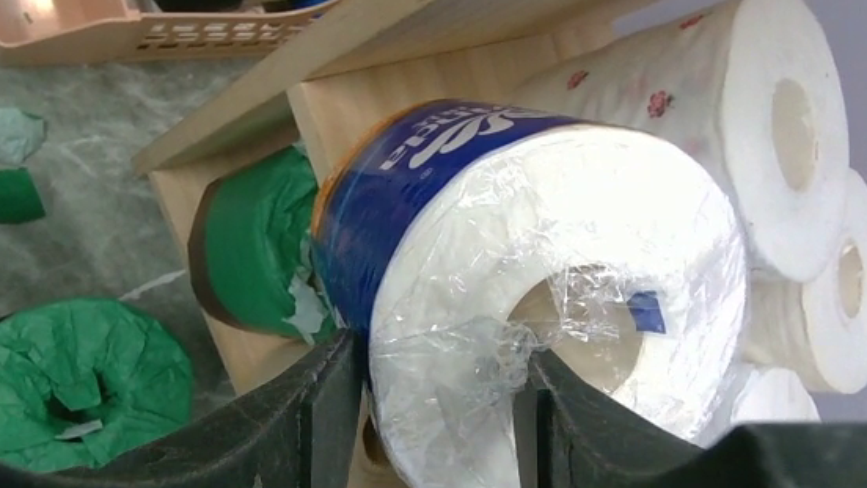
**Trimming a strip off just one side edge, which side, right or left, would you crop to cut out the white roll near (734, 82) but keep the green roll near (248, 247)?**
Right

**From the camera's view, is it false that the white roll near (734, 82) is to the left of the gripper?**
Yes

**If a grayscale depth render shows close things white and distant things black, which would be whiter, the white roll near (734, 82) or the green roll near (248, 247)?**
The white roll

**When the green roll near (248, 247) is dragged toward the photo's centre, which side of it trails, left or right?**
Left

